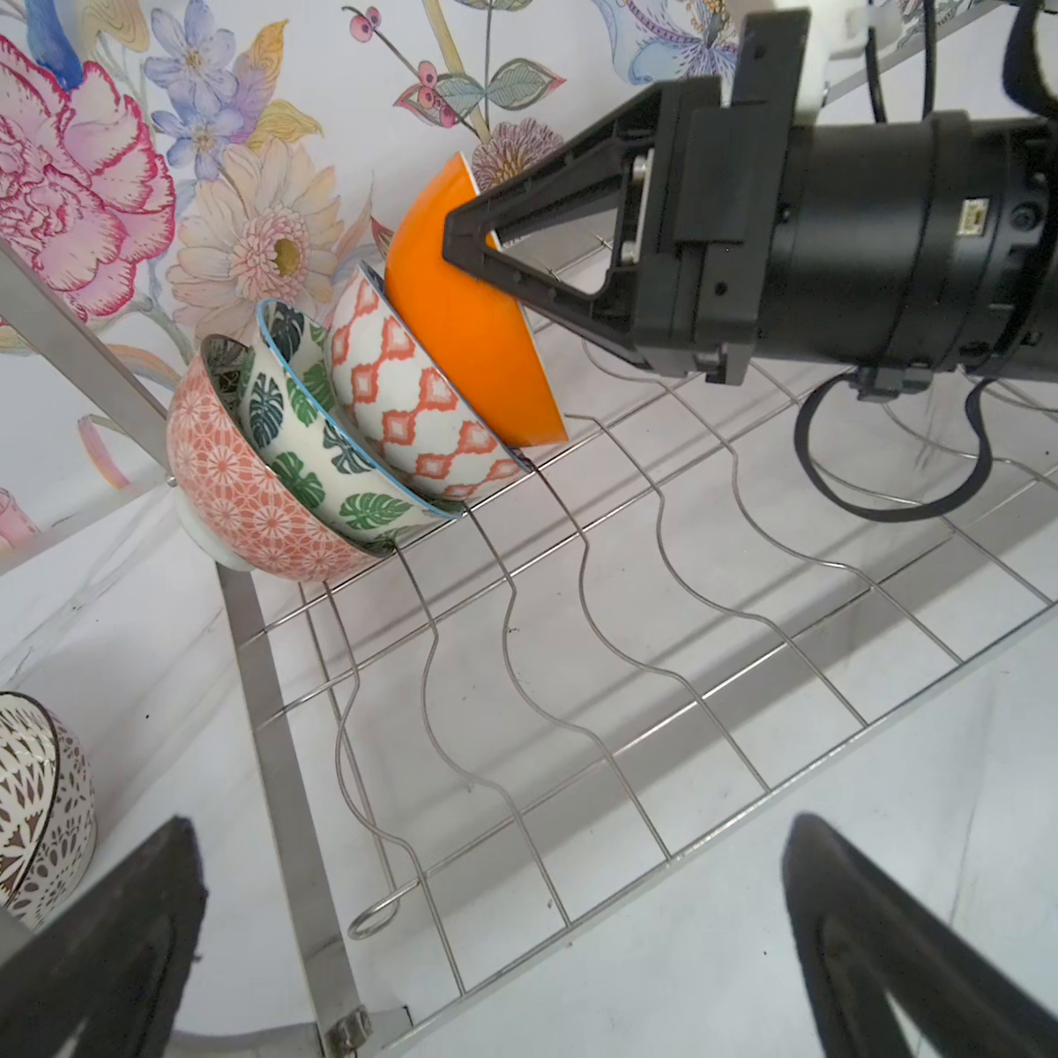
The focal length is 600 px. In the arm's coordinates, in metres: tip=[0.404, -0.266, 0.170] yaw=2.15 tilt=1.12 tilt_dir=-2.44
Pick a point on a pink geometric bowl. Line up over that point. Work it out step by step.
Pink geometric bowl: at (243, 487)
Spot straight below the gripper: (596, 929)
Error right in the picture ≈ -0.103 m
Error up in the picture ≈ 0.124 m
Picture right, in the arm's axes = (cos(yaw), sin(yaw)) = (cos(2.15), sin(2.15)) = (-0.547, 0.837)
Picture up, in the arm's axes = (-sin(yaw), cos(yaw)) = (-0.837, -0.547)
Move = error right × picture right + error up × picture up = -0.103 × (-0.547, 0.837) + 0.124 × (-0.837, -0.547) = (-0.047, -0.154) m
Target = tip + move = (0.404, -0.266) + (-0.047, -0.154) = (0.357, -0.420) m
Distance to move = √((-0.047)² + (-0.154)²) = 0.161 m
Lined up already (within 0.02 m)? 0.161 ≥ 0.02, so no
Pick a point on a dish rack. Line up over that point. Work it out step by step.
Dish rack: at (711, 595)
Spot straight below the gripper: (596, 929)
Error right in the picture ≈ 0.067 m
Error up in the picture ≈ 0.120 m
Picture right, in the arm's axes = (cos(yaw), sin(yaw)) = (cos(2.15), sin(2.15)) = (-0.547, 0.837)
Picture up, in the arm's axes = (-sin(yaw), cos(yaw)) = (-0.837, -0.547)
Move = error right × picture right + error up × picture up = 0.067 × (-0.547, 0.837) + 0.120 × (-0.837, -0.547) = (-0.137, -0.010) m
Target = tip + move = (0.404, -0.266) + (-0.137, -0.010) = (0.267, -0.276) m
Distance to move = √((-0.137)² + (-0.010)²) = 0.137 m
Lined up already (within 0.02 m)? 0.137 ≥ 0.02, so no
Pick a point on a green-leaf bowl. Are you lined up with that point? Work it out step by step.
Green-leaf bowl: at (316, 439)
Spot straight below the gripper: (596, 929)
Error right in the picture ≈ -0.074 m
Error up in the picture ≈ 0.137 m
Picture right, in the arm's axes = (cos(yaw), sin(yaw)) = (cos(2.15), sin(2.15)) = (-0.547, 0.837)
Picture up, in the arm's axes = (-sin(yaw), cos(yaw)) = (-0.837, -0.547)
Move = error right × picture right + error up × picture up = -0.074 × (-0.547, 0.837) + 0.137 × (-0.837, -0.547) = (-0.074, -0.137) m
Target = tip + move = (0.404, -0.266) + (-0.074, -0.137) = (0.330, -0.403) m
Distance to move = √((-0.074)² + (-0.137)²) = 0.156 m
Lined up (within 0.02 m)? 0.156 ≥ 0.02, so no
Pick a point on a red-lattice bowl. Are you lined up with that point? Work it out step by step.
Red-lattice bowl: at (417, 403)
Spot straight below the gripper: (596, 929)
Error right in the picture ≈ -0.038 m
Error up in the picture ≈ 0.152 m
Picture right, in the arm's axes = (cos(yaw), sin(yaw)) = (cos(2.15), sin(2.15)) = (-0.547, 0.837)
Picture up, in the arm's axes = (-sin(yaw), cos(yaw)) = (-0.837, -0.547)
Move = error right × picture right + error up × picture up = -0.038 × (-0.547, 0.837) + 0.152 × (-0.837, -0.547) = (-0.106, -0.115) m
Target = tip + move = (0.404, -0.266) + (-0.106, -0.115) = (0.298, -0.381) m
Distance to move = √((-0.106)² + (-0.115)²) = 0.156 m
Lined up (within 0.02 m)? 0.156 ≥ 0.02, so no
